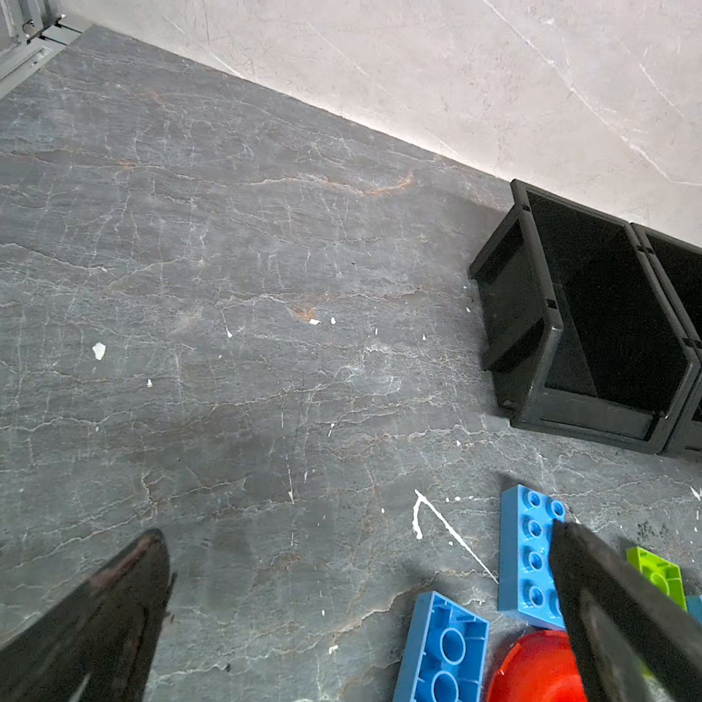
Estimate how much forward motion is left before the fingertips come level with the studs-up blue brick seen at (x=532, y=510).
~10.5 centimetres

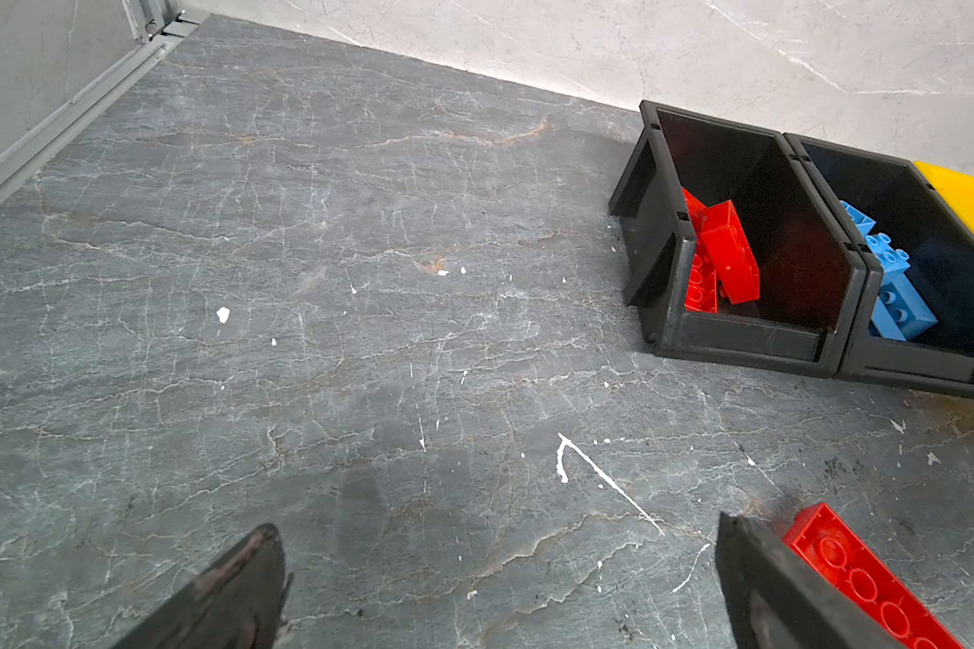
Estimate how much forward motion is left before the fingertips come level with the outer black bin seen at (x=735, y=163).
~30.8 centimetres

